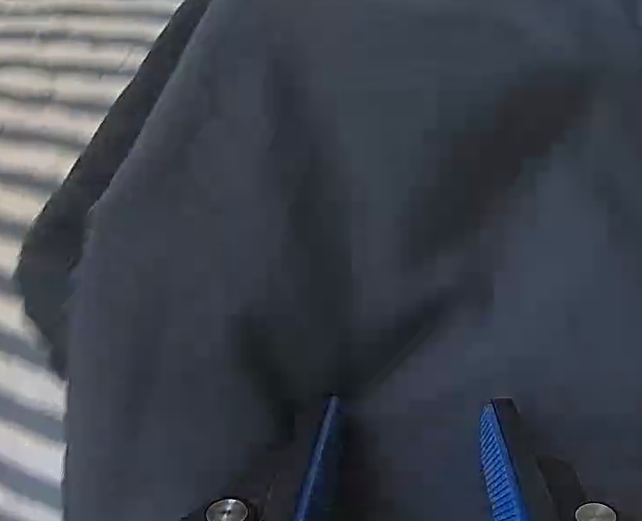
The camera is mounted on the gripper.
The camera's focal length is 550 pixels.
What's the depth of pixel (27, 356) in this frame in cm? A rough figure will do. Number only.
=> 18
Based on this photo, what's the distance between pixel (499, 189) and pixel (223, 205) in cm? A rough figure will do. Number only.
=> 9
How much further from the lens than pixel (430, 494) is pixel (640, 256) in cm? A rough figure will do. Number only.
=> 3
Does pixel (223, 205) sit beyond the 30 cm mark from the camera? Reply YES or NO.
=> NO
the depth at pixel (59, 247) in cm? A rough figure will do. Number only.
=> 19
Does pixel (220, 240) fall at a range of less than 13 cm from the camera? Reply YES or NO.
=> NO
